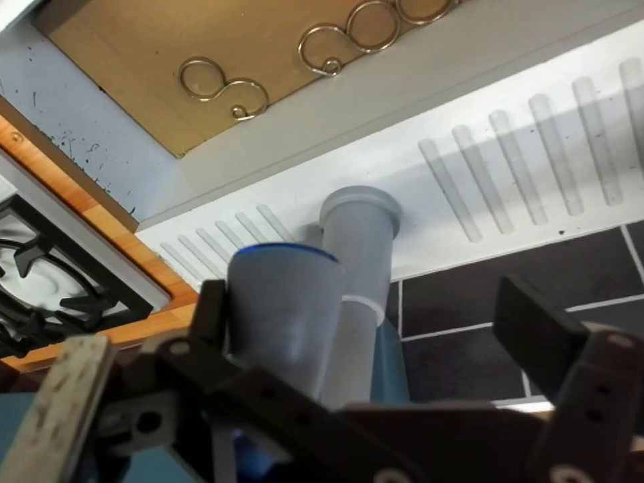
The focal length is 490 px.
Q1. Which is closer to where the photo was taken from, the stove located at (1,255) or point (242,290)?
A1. point (242,290)

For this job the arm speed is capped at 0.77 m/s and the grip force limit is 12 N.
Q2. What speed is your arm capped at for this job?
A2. My arm speed is capped at 0.77 m/s.

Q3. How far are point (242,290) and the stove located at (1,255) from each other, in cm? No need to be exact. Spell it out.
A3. thirty-four centimetres

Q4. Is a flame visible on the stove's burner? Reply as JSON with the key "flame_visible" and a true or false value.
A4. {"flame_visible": false}

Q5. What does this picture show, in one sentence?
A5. It shows a close view of what looks like a play kitchen, with a grey cup-like object near your dark gripper, a white grooved panel and part of a stove.

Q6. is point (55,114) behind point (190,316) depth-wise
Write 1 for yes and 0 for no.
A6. 0

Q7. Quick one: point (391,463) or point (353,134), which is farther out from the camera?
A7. point (353,134)

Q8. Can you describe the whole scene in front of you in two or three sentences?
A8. A grey, rounded cup-like object is near your dark gripper, with another grey cylindrical shape behind it against a white grooved panel. Part of a stove with a black grate is on the left, next to an orange-toned wooden strip. Curly metal wire shapes lie on a brown surface at the top, and dark tiles with pale lines are on the right.

